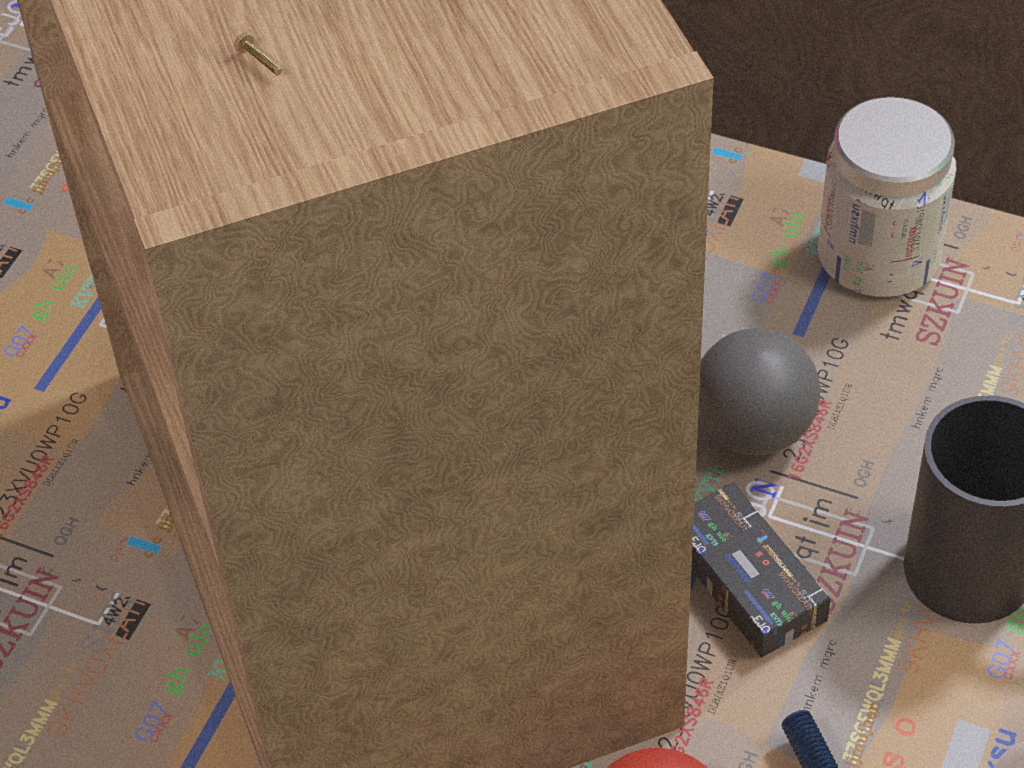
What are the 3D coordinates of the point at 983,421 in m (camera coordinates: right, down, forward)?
(0.230, 0.018, 1.105)

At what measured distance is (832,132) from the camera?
1.777 m

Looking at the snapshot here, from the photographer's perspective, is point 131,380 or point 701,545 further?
point 131,380

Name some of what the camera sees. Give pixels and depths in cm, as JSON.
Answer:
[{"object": "box", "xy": [753, 572], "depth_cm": 112.9}, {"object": "bolt", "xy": [248, 46], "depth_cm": 77.5}]

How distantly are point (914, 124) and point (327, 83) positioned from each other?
528 millimetres

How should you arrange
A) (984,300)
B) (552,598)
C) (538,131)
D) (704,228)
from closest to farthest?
(538,131), (704,228), (552,598), (984,300)

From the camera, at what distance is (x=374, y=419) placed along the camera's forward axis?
2.730 ft

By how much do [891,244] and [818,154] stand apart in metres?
0.587

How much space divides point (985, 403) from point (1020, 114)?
64.5cm

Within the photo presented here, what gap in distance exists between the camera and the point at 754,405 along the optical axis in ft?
3.785

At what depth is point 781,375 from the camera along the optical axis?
45.46 inches

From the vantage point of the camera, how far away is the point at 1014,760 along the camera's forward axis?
0.954 meters

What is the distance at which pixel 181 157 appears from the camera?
29.50 inches

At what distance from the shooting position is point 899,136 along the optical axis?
1210 millimetres

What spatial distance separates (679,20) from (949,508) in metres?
0.768

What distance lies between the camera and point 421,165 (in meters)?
0.742

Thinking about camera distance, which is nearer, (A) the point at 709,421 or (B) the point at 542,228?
(B) the point at 542,228

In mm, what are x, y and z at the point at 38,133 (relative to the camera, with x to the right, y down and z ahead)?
(-287, -152, 1373)
